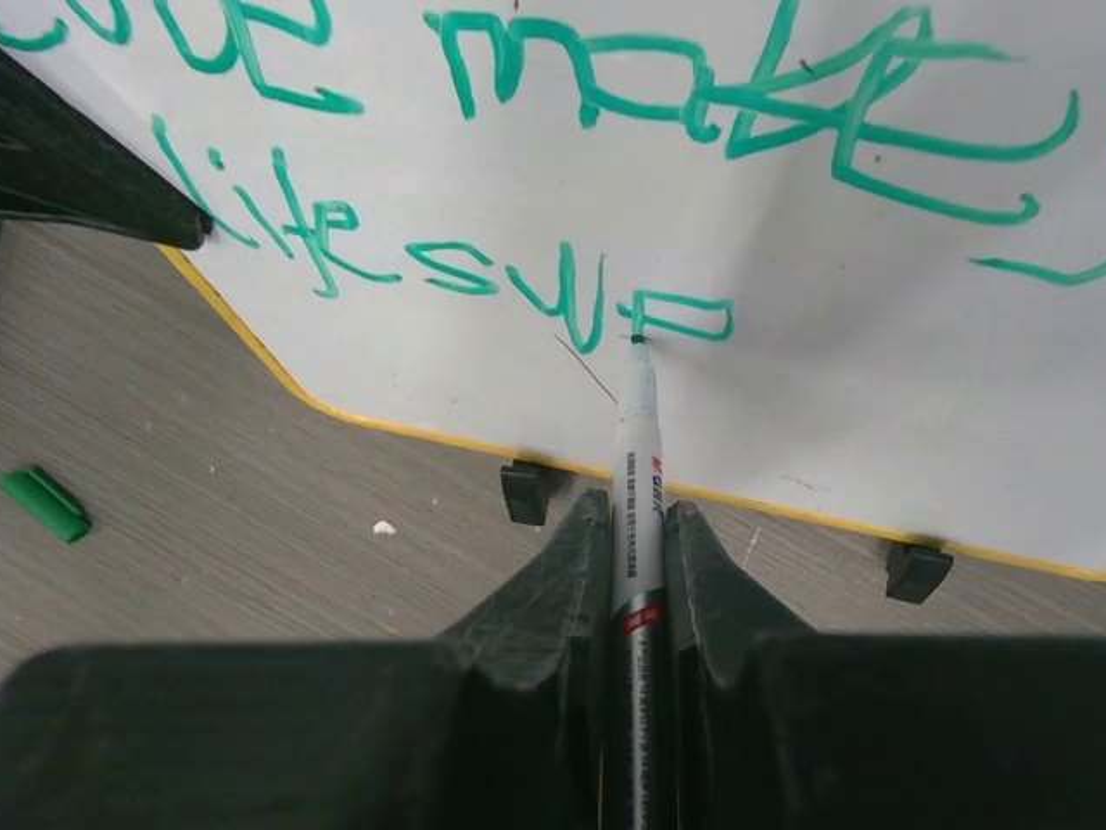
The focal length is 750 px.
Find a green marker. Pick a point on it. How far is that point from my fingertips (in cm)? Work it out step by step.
Where the fingertips would meet: pixel (641, 515), depth: about 14.9 cm
Green marker: pixel (31, 488), depth: about 33.2 cm
Forward = object depth - fingertip depth = 33.2 - 14.9 = 18.3 cm
Right of the fingertips: about -27.8 cm
Down from the fingertips: about 1.1 cm
Total distance = sqrt(forward^2 + right^2 + down^2) = sqrt(18.3^2 + (-27.8)^2 + 1.1^2) = 33.3 cm
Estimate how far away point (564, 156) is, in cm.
13.9
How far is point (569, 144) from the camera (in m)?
0.136
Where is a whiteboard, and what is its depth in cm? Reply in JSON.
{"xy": [906, 203], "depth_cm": 12.8}
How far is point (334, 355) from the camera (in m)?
0.237
